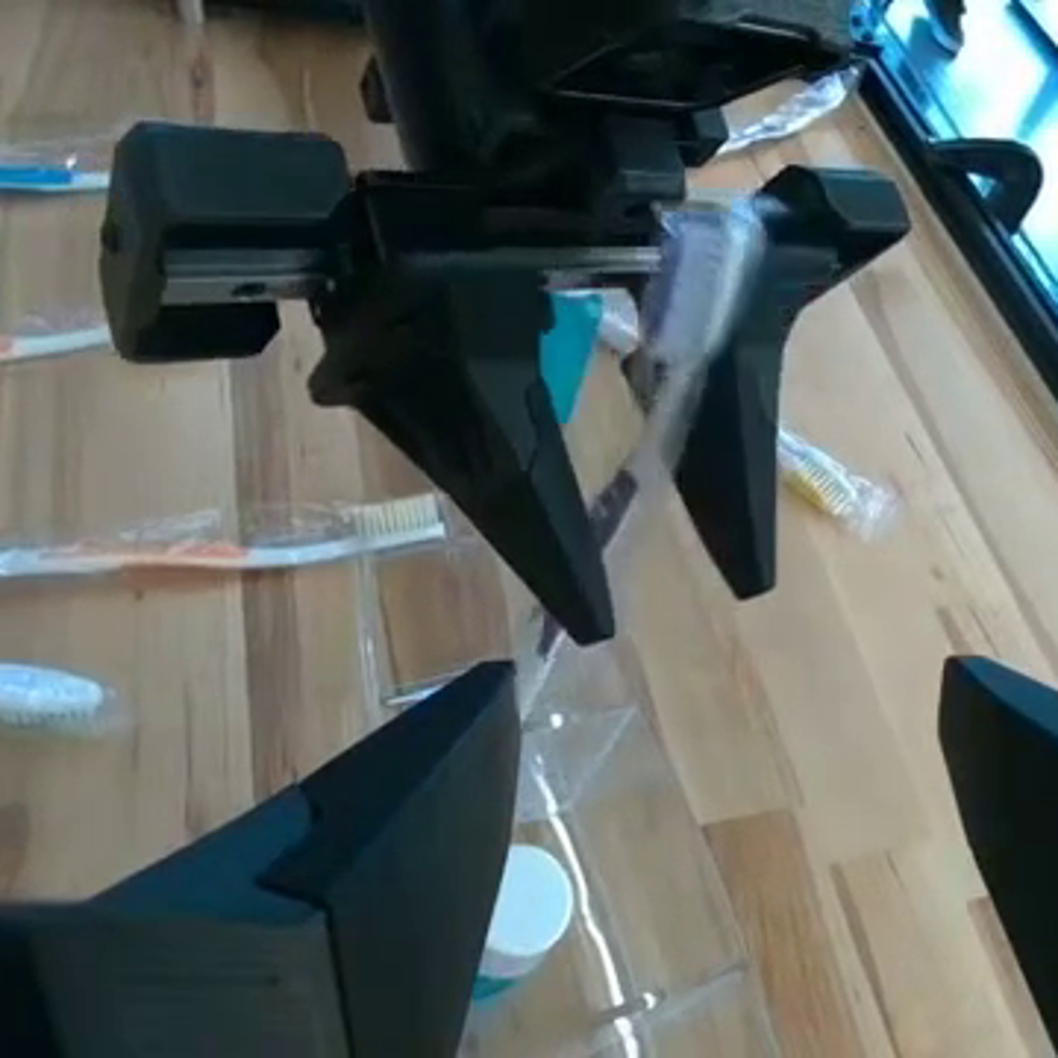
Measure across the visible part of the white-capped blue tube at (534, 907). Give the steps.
True size ~ 2.7 cm
Edge pixels: (514, 986), (549, 853)
Apparent size = sqrt((549 - 514)**2 + (986 - 853)**2) = 138 px
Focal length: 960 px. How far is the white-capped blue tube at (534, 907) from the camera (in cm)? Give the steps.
Distance = focal length * true size / apparent size = 960 * 2.7 / 138 = 18.8 cm
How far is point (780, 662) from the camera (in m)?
0.364
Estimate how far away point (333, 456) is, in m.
0.358
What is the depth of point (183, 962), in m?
0.043
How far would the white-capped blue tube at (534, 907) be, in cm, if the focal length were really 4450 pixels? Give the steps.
Distance = focal length * true size / apparent size = 4450 * 2.7 / 138 = 87.1 cm
